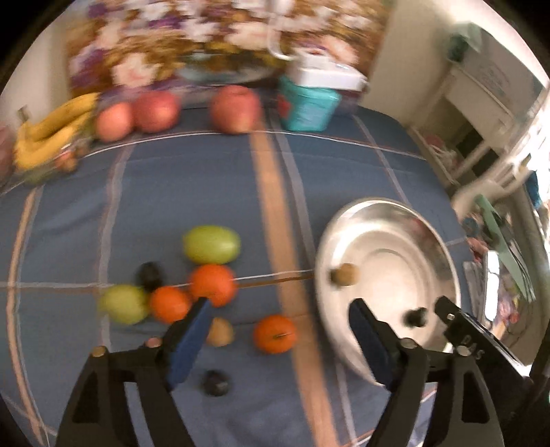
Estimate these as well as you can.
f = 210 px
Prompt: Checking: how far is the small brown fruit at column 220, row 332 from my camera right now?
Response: 0.163 m

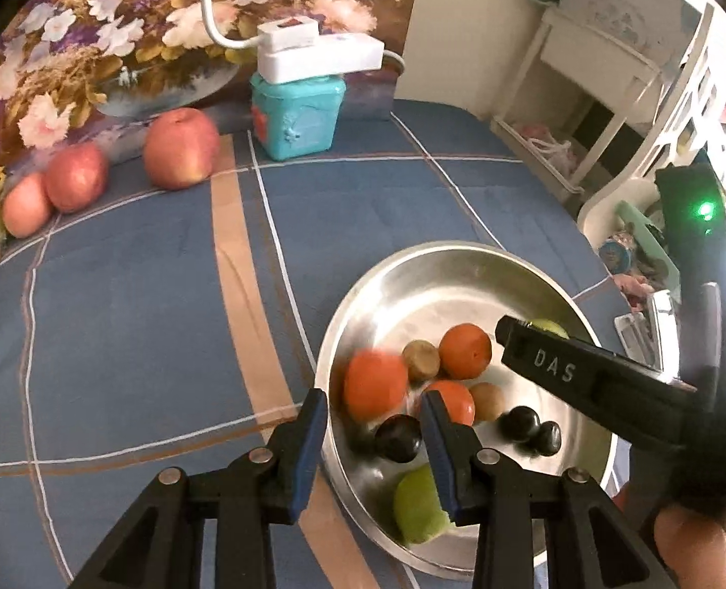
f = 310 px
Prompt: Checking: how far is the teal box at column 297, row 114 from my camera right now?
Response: 0.250 m

